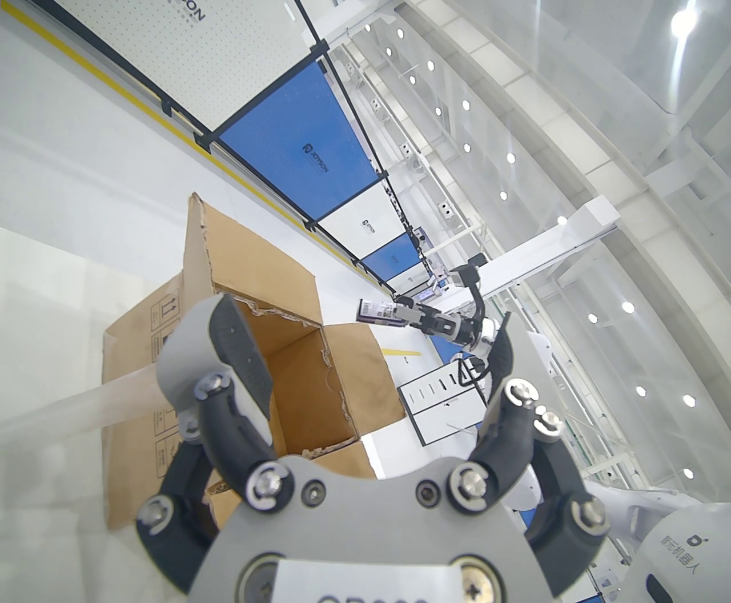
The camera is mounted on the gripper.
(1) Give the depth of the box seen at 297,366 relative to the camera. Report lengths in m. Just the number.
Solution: 0.570
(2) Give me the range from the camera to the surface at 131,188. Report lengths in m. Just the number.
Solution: 1.229
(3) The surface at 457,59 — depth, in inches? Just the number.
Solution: 239.6
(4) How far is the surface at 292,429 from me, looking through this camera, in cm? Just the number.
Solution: 53.7
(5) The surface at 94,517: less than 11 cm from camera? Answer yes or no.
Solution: No
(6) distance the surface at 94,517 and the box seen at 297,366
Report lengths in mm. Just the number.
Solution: 357
